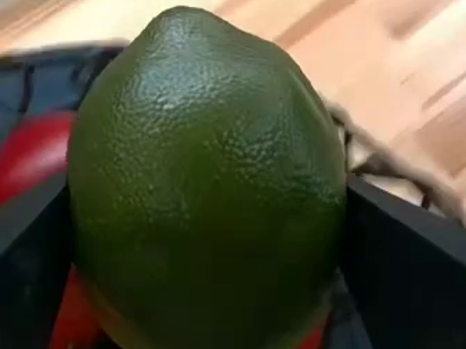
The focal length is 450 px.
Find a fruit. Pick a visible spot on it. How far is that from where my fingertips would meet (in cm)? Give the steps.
Where the fingertips would meet: at (211, 194), depth ~ 11.0 cm
Fruit: at (209, 169), depth ~ 8.5 cm
Ahead = object depth - fingertip depth = 8.5 - 11.0 = -2.5 cm
Right of the fingertips ~ -0.3 cm
Down from the fingertips ~ -0.9 cm
Total distance = sqrt(ahead**2 + right**2 + down**2) = sqrt((-2.5)**2 + (-0.3)**2 + (-0.9)**2) = 2.7 cm
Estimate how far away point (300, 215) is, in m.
0.089
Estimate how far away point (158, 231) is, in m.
0.086
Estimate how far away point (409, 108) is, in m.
0.303
